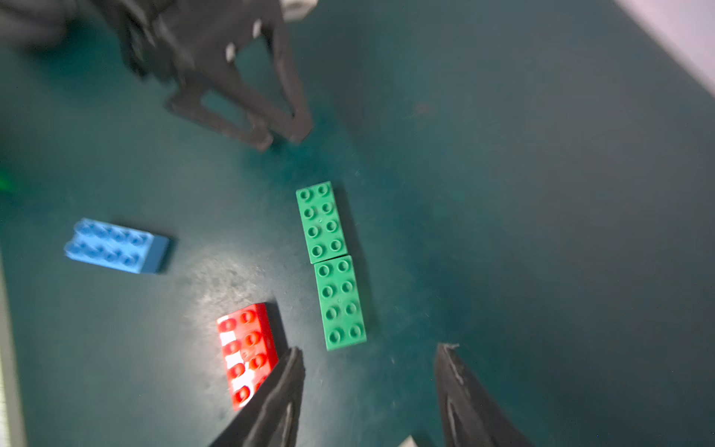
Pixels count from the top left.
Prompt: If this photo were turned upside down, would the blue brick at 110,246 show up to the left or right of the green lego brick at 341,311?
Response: Right

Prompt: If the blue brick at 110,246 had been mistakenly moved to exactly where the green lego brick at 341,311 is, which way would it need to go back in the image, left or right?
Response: Left

